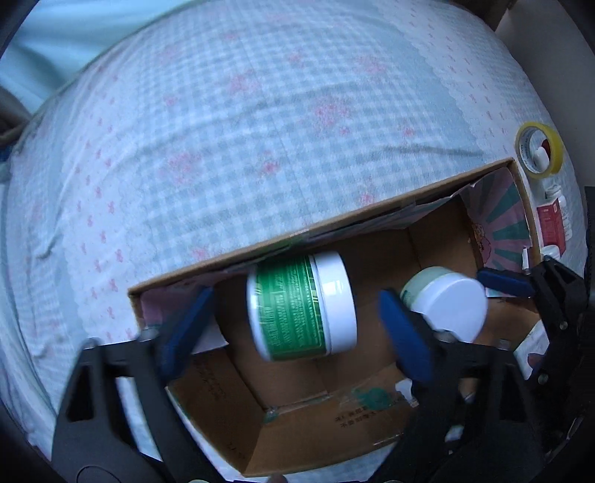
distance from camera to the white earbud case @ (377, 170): No white earbud case visible.
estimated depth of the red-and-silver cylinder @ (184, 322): Not in the image.
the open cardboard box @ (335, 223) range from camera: 11 cm.
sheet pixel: (223, 130)
